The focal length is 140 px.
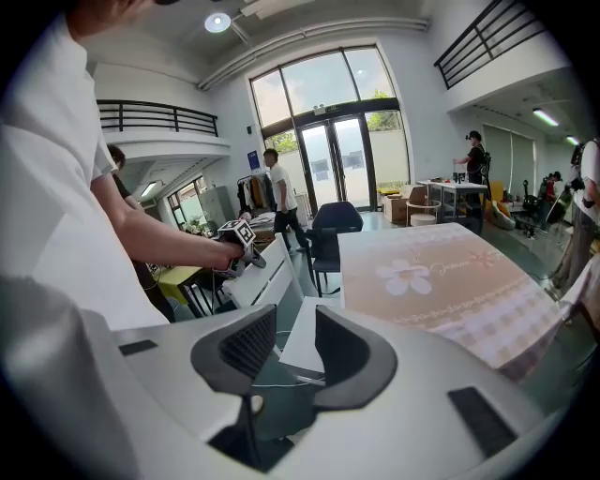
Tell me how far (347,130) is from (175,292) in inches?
161.99

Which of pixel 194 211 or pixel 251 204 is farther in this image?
pixel 194 211

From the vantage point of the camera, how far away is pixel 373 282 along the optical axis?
0.392 m

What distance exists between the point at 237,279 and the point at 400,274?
49.7 centimetres

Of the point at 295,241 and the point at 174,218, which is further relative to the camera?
the point at 174,218

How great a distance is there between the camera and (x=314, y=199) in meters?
3.699

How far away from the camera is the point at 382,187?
3.117 m

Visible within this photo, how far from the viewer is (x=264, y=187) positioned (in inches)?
131.15

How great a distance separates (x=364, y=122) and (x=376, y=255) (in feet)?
12.210

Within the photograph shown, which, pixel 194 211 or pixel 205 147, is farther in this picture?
pixel 194 211

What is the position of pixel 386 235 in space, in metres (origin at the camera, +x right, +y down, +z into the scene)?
(0.427, -0.012, 0.625)

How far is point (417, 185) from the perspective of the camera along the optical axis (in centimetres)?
232.1

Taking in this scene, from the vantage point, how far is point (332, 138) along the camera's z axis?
2.993m

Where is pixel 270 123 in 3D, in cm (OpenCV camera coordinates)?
(-75.2, -307.4, 314.4)

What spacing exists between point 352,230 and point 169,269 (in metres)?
1.448

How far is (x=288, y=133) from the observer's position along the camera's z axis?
3.182 metres

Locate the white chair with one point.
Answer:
(274,274)

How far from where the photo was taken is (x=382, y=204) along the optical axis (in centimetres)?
303.0
